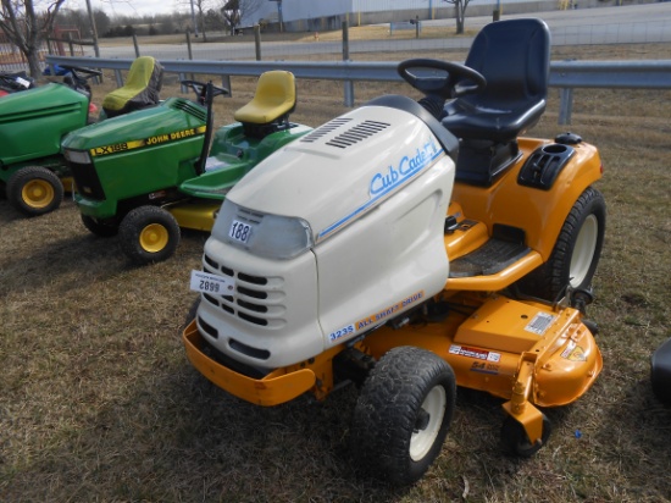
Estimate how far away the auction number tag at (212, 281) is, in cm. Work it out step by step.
Edge pixels: (189, 279), (234, 286)
Real size ≈ 15.6 cm
Size in the image = √((234 - 189)² + (286 - 279)²) = 46 px
Focal length ≈ 600 px
Distance from the camera = focal length · real size / size in the image = 600 · 15.6 / 46 = 203.5 cm
